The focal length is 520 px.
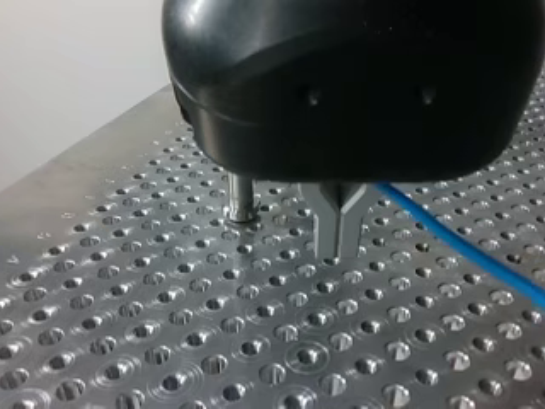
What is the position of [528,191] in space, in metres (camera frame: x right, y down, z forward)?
(0.144, -0.007, 0.286)

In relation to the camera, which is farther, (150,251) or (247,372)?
(150,251)

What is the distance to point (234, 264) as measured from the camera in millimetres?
225

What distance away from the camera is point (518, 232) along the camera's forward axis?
246 millimetres

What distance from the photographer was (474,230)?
0.248 m

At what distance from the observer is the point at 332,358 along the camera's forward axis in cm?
17.5

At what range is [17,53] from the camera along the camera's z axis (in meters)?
1.304

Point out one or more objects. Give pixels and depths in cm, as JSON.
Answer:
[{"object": "metal post", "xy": [240, 200], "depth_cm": 25.3}]

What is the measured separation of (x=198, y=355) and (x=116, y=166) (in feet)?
0.558

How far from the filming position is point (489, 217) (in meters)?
0.260

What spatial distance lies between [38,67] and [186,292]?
1277 mm

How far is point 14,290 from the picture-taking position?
8.25 inches

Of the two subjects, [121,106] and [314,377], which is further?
[121,106]

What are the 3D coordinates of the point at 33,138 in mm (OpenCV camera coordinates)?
(-636, -174, 1424)

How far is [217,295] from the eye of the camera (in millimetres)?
206

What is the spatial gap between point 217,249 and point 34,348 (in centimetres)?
8.3

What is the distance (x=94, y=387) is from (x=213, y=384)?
0.037 m

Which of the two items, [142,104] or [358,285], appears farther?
[142,104]
